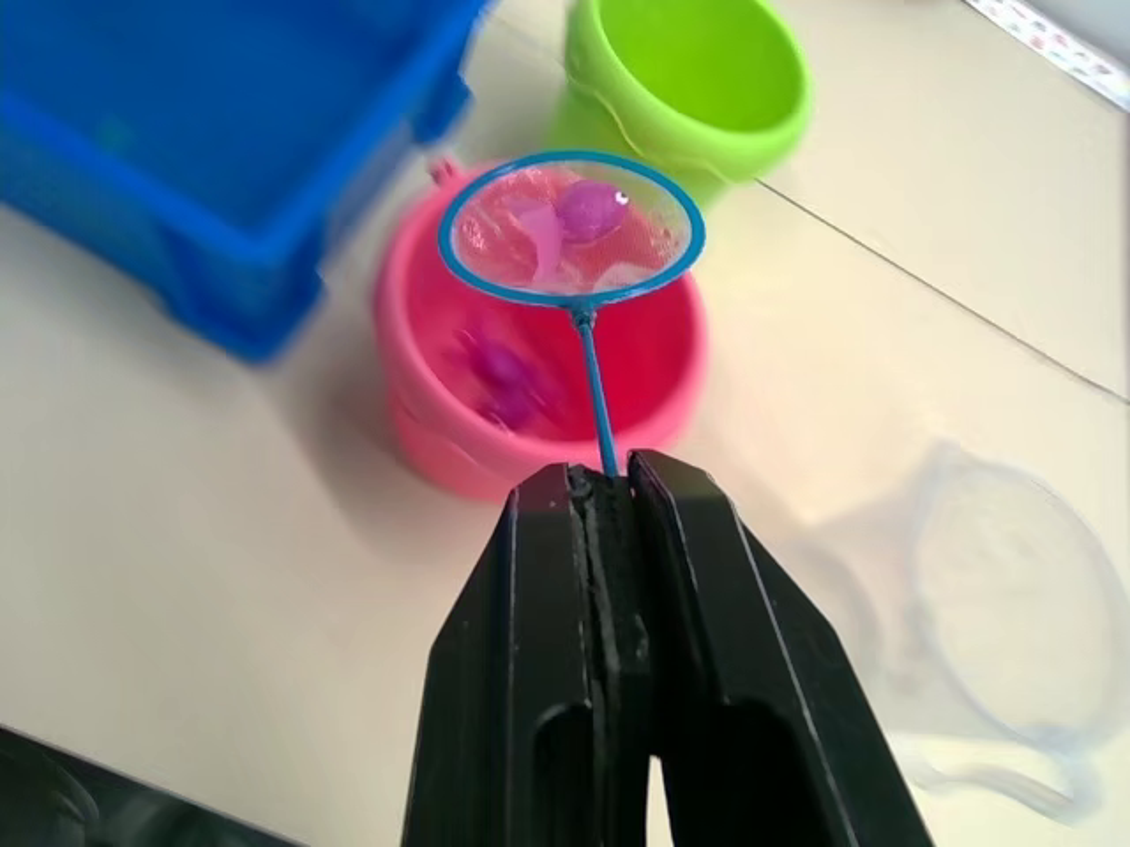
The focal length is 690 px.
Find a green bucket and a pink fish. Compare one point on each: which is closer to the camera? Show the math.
Green bucket: at (719, 53), depth ≈ 32.7 cm
Pink fish: at (590, 207), depth ≈ 19.8 cm
Compare the depths: 19.8 < 32.7
Answer: pink fish
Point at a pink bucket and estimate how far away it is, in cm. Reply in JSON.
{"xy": [491, 457], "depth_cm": 20.6}
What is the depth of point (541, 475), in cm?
7.9
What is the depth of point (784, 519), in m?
0.33
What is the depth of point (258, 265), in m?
0.21
